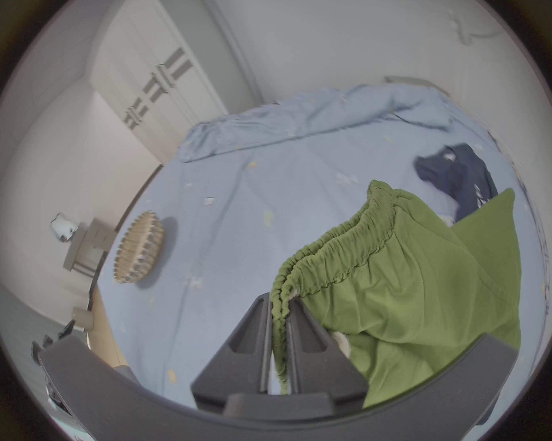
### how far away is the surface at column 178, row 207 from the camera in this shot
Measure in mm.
513 millimeters

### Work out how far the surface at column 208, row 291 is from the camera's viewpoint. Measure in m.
0.282 meters

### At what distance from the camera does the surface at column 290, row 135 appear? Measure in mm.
473 millimeters

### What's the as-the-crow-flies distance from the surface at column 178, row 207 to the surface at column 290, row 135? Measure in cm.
49.5 centimeters

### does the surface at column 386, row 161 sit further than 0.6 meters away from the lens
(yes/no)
no

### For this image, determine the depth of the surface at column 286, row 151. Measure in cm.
45.1 centimeters

